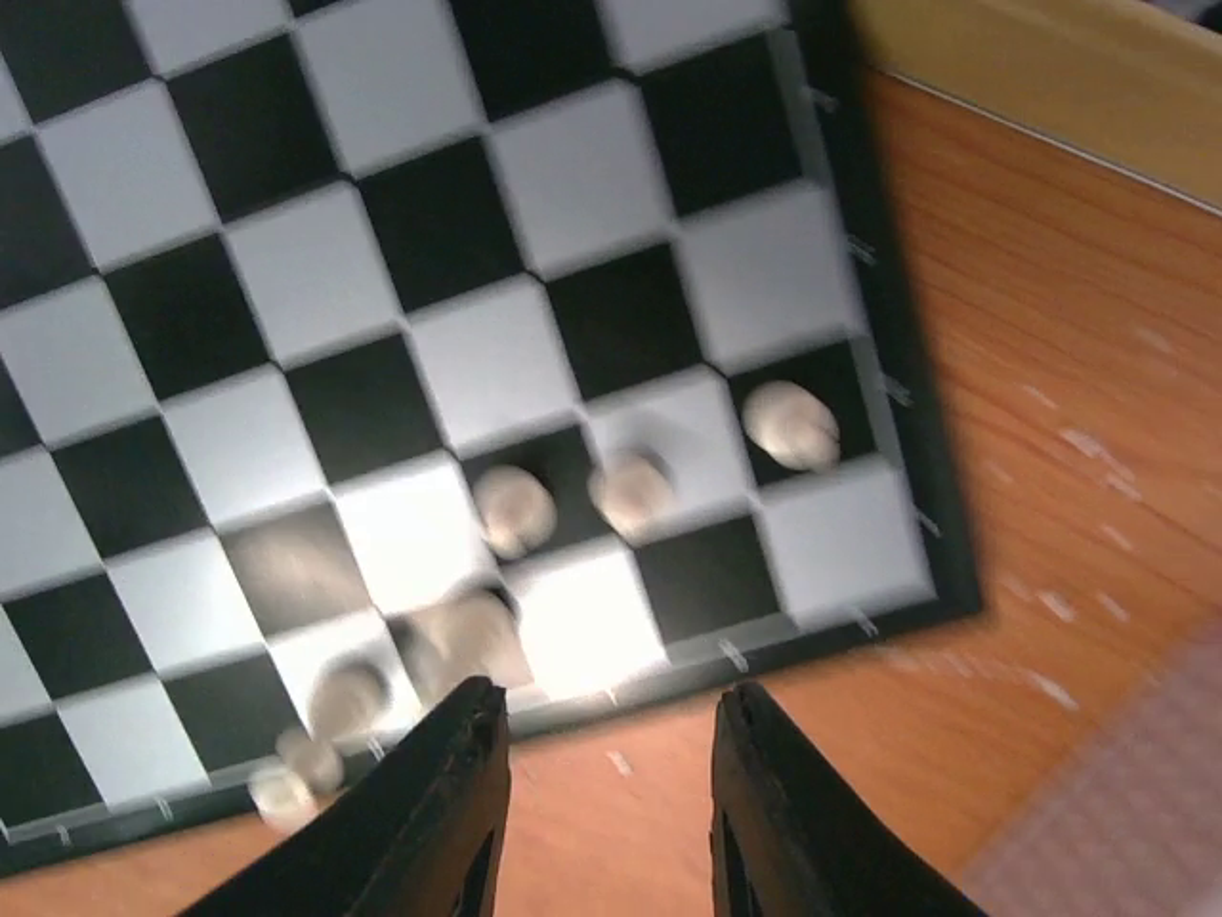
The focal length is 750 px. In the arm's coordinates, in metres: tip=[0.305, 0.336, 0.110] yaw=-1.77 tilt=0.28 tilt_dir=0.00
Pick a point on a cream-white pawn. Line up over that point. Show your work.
Cream-white pawn: pixel (791, 425)
Going straight down, the gripper lands at: (642, 525)
Error right in the picture ≈ 0.032 m
Error up in the picture ≈ 0.024 m
Picture right, in the arm's axes = (cos(yaw), sin(yaw)) = (cos(-1.77), sin(-1.77)) = (-0.198, -0.980)
Picture up, in the arm's axes = (-sin(yaw), cos(yaw)) = (0.980, -0.198)
Move = error right × picture right + error up × picture up = 0.032 × (-0.198, -0.980) + 0.024 × (0.980, -0.198) = (0.017, -0.036) m
Target = tip + move = (0.305, 0.336) + (0.017, -0.036) = (0.322, 0.300) m
Length of the move = √(0.017² + (-0.036)²) = 0.040 m
Lined up to begin with (within 0.02 m)? 0.040 ≥ 0.02, so no
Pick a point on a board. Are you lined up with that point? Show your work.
Board: pixel (350, 256)
Going straight down, the gripper lands at: (642, 525)
Error right in the picture ≈ -0.063 m
Error up in the picture ≈ 0.061 m
Picture right, in the arm's axes = (cos(yaw), sin(yaw)) = (cos(-1.77), sin(-1.77)) = (-0.198, -0.980)
Picture up, in the arm's axes = (-sin(yaw), cos(yaw)) = (0.980, -0.198)
Move = error right × picture right + error up × picture up = -0.063 × (-0.198, -0.980) + 0.061 × (0.980, -0.198) = (0.072, 0.050) m
Target = tip + move = (0.305, 0.336) + (0.072, 0.050) = (0.377, 0.386) m
Length of the move = √(0.072² + 0.050²) = 0.088 m
Lined up (within 0.02 m)? 0.088 ≥ 0.02, so no
